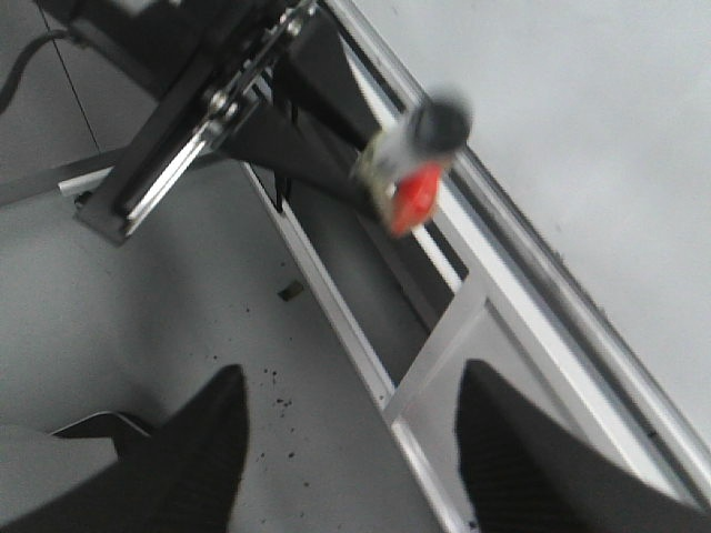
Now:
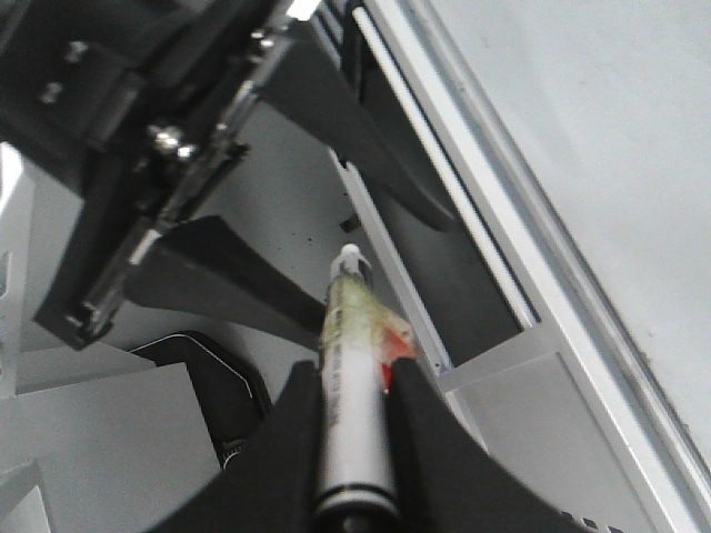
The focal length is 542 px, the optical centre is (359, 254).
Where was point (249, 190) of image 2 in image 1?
[184, 264]
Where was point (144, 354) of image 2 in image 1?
[66, 435]
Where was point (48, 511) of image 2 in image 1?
out of view
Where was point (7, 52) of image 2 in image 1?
moved
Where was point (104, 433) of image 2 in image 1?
[18, 494]
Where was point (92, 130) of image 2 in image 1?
moved
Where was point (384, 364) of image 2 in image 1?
moved
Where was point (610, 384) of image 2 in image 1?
[535, 311]
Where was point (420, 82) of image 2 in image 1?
hidden
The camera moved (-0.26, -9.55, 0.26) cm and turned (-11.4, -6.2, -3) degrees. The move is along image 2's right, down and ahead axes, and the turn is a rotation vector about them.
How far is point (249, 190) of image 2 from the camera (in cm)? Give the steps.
Match in image 1: (184, 264)
Lens distortion: small
Without the rotation = (184, 264) rotated by (11.4, 6.2, 3) degrees = (247, 149)
Parallax in y = 149 - 190 = -41 px
Pixels from centre = 149 - 254 = -105 px
Depth = (focal length * move down - pixels from centre * move ahead) / parallax = (542 * (-9.55) - (-105) * 0.26) / (-41) = (-5176.1 - (-27.3)) / (-41) = -5148.8 / (-41) = 125.6 cm
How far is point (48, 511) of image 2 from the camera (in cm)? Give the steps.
Match in image 1: out of view, so can't triangulate
Estimated depth: about 52.2 cm
